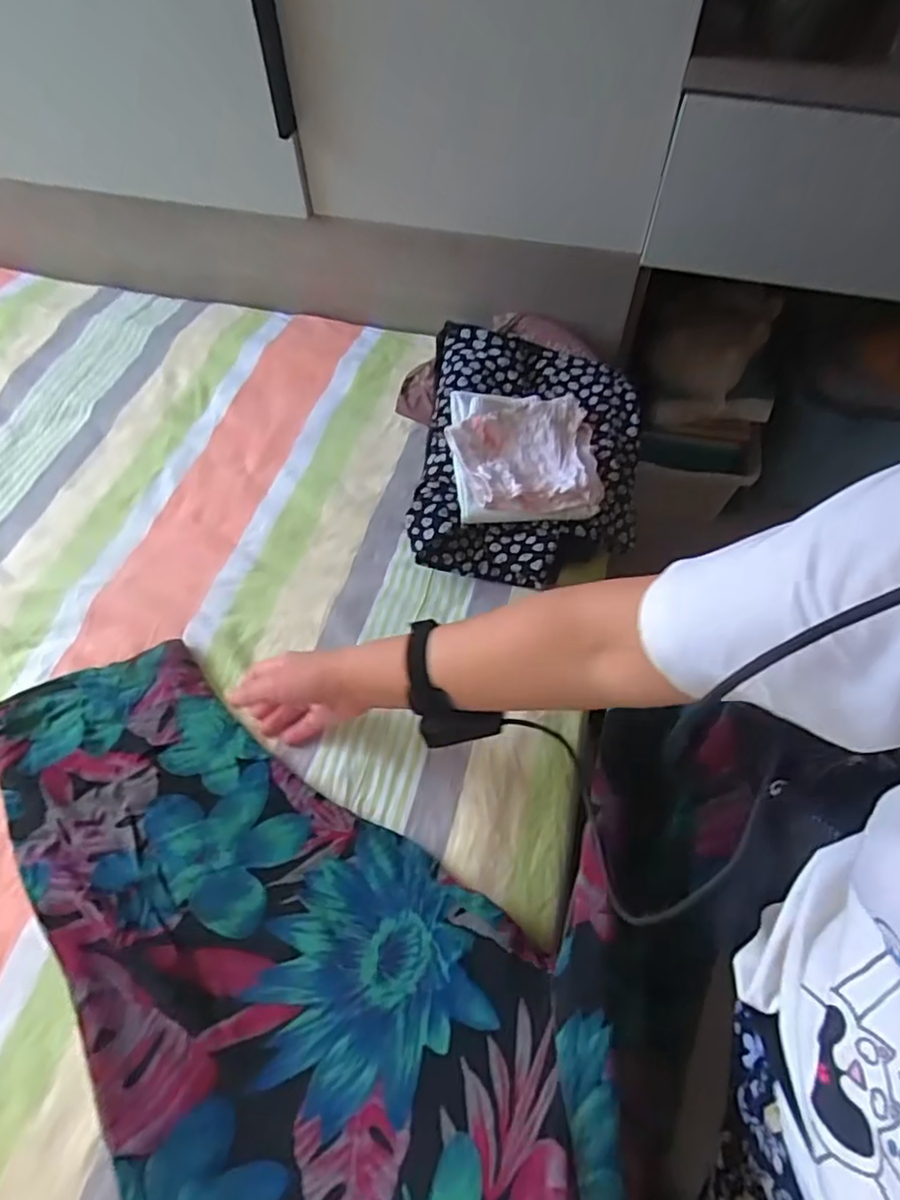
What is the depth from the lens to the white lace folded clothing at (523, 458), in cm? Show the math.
Opposite edges: (451, 460), (596, 460)
Actual size parallel to the image plane ~ 16.4 cm
Size in the image = 596 - 451 = 145 px
Focal length ~ 650 px
Depth = focal length * actual size / size in the image = 650 * 16.4 / 145 = 73.5 cm
